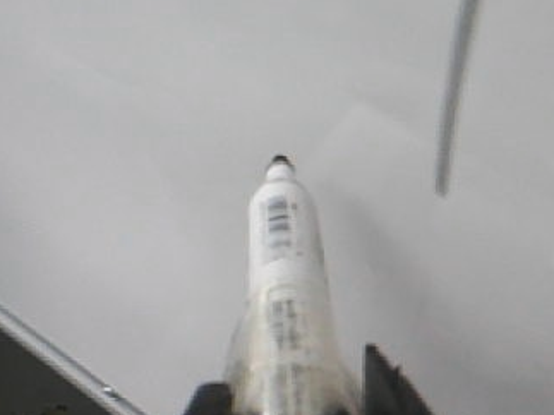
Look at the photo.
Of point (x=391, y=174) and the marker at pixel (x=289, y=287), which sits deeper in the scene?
Farther: point (x=391, y=174)

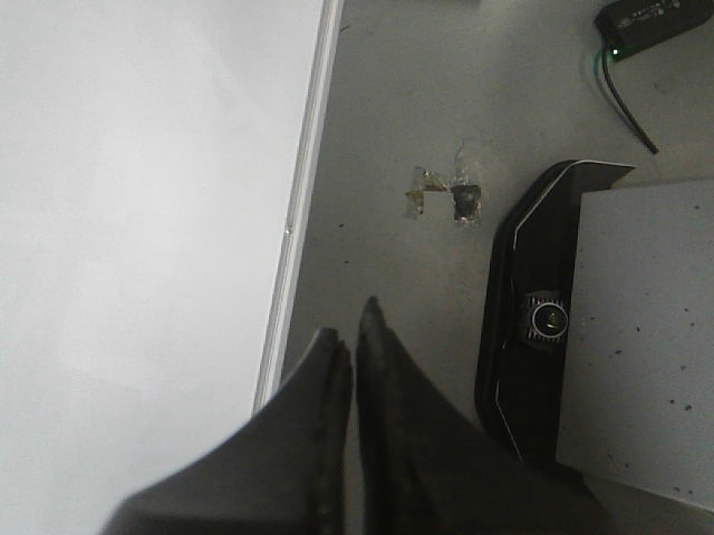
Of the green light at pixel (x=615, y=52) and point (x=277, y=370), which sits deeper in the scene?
Farther: the green light at pixel (x=615, y=52)

